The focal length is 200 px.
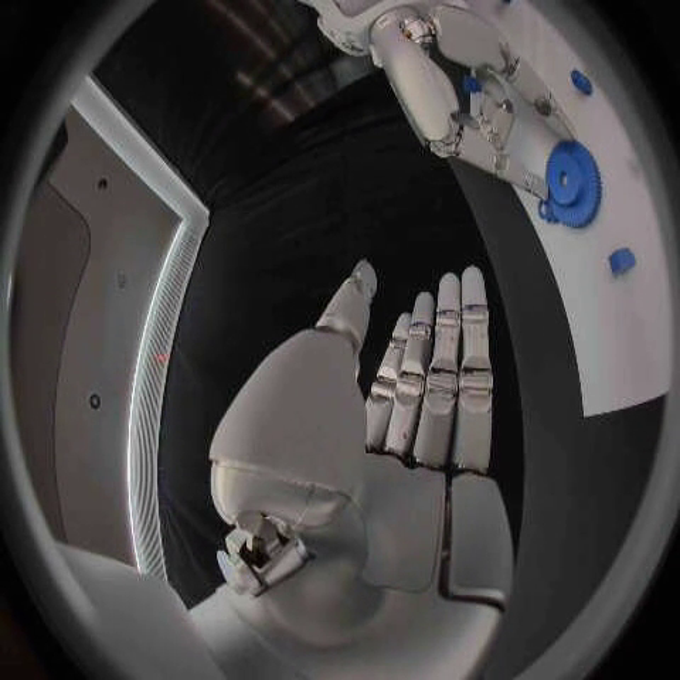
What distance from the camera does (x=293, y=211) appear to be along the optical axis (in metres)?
0.934

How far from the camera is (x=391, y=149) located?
86.8cm

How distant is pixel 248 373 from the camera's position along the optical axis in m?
0.692

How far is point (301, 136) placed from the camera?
1.124m

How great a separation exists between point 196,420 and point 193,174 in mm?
1529

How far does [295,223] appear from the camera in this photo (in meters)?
0.895

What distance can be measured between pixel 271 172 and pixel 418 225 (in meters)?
1.256

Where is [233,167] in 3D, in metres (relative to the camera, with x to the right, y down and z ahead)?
(-0.896, -1.129, 1.179)

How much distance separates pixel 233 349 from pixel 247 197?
105.6cm

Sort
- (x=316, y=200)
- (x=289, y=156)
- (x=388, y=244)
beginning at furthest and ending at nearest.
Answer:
(x=289, y=156) → (x=316, y=200) → (x=388, y=244)

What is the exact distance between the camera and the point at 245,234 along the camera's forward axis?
103.0cm

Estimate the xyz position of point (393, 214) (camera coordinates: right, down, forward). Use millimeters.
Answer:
(205, -410, 705)

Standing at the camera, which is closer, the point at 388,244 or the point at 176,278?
the point at 388,244

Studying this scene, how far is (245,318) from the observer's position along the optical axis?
788 mm

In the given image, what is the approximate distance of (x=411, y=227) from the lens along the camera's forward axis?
25.86 inches

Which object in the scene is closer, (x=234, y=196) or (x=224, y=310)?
(x=224, y=310)

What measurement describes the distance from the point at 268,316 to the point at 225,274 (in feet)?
1.567
